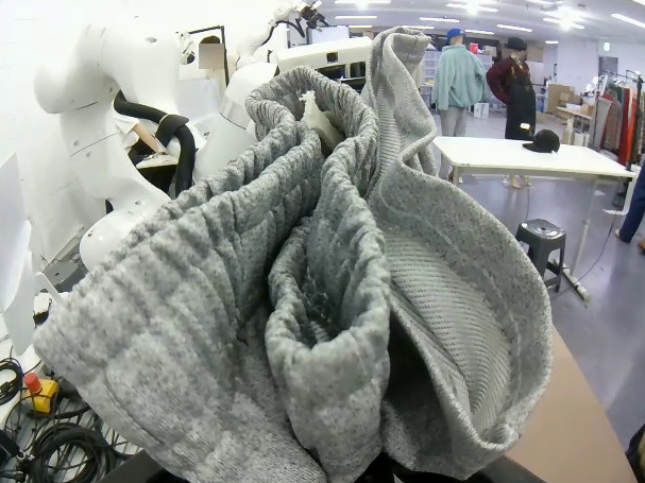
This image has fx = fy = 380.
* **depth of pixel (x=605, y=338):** 172 centimetres
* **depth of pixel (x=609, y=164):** 175 centimetres
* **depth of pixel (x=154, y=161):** 221 centimetres
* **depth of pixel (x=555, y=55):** 482 centimetres
